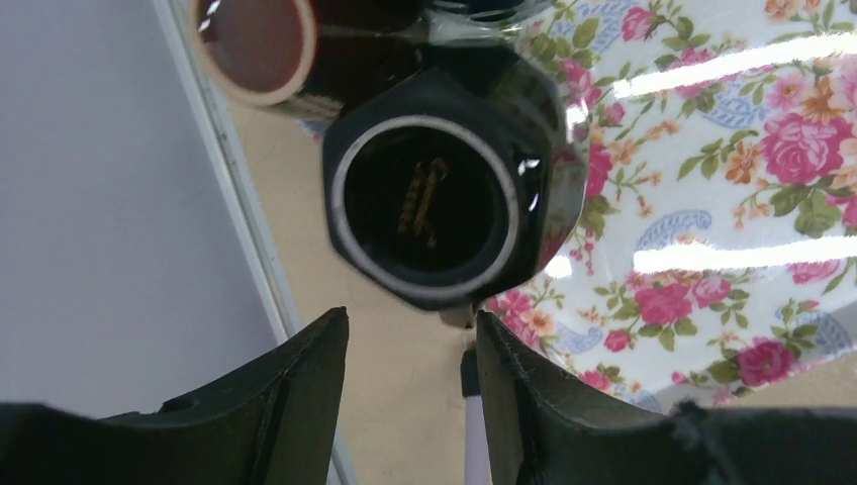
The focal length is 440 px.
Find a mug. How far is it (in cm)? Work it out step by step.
Pixel: (445, 152)
Opposite edges: (381, 95), (537, 271)
Size in pixels = √((537 − 381)² + (271 − 95)²) = 235 px
Actual size ≈ 5.6 cm
Distance from the camera = focal length × actual size / size in pixels = 440 × 5.6 / 235 = 10.5 cm
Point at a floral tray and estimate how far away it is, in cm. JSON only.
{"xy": [688, 302], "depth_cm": 21.1}
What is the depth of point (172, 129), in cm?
26.7
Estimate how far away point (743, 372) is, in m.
0.209
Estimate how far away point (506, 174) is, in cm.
9.5
